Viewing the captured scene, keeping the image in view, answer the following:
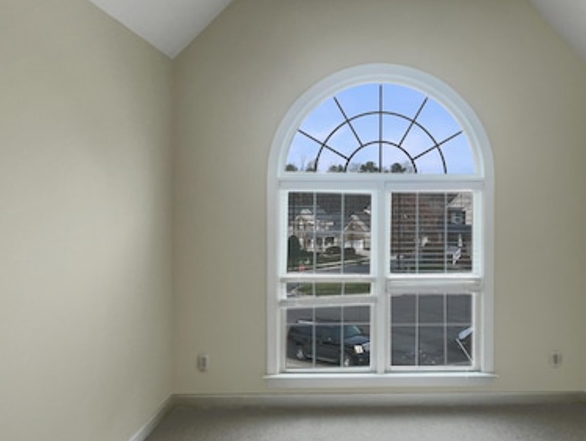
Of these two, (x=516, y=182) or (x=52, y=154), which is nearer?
(x=52, y=154)

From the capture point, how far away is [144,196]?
322 cm

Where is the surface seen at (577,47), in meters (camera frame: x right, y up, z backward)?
(1.99, 1.20, -3.14)

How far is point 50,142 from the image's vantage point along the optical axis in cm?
227

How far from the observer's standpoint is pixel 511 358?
3.41m

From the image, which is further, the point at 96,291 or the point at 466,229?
the point at 466,229

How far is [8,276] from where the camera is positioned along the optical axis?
6.78 feet

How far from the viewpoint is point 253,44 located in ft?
11.5

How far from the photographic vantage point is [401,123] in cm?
357

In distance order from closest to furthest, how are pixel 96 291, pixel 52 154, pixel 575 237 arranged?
pixel 52 154, pixel 96 291, pixel 575 237

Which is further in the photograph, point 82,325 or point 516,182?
point 516,182

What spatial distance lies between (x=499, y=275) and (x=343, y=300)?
1.13 metres

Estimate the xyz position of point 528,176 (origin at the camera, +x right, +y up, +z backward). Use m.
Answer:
(1.67, 0.31, -3.31)

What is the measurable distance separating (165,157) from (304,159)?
0.95 m

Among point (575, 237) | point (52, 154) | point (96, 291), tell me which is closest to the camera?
point (52, 154)

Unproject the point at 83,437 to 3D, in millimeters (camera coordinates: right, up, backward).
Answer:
(-963, -1009, -2662)

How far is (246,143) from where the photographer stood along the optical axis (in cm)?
355

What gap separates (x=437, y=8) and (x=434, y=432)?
2.82 m

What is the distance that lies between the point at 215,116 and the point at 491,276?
2.24 m

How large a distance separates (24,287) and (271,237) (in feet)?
5.51

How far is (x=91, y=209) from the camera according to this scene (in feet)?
8.62

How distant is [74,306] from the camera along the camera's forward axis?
2506 millimetres

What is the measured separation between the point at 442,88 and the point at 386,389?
217 cm
